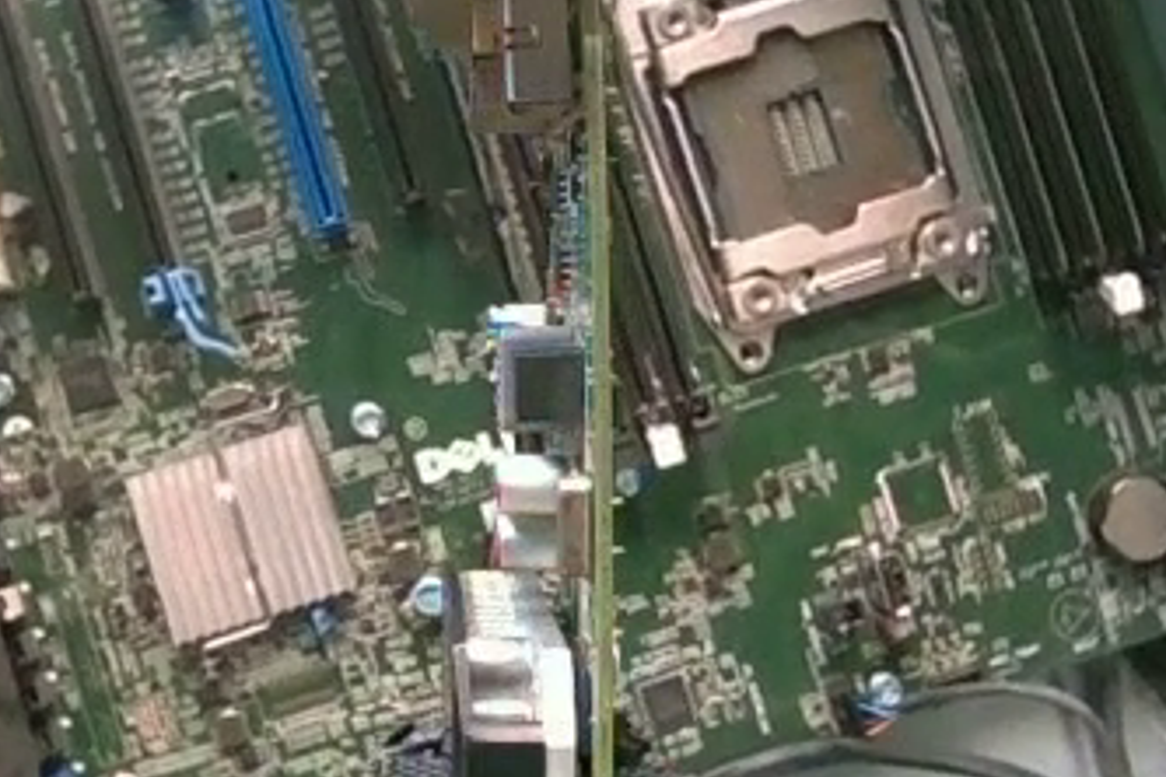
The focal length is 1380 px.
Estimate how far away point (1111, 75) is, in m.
0.335
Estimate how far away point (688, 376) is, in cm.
33.1
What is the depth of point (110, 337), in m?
0.331
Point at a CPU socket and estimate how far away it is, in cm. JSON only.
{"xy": [803, 148], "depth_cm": 33.4}
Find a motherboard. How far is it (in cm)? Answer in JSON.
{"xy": [159, 162], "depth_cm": 33.2}
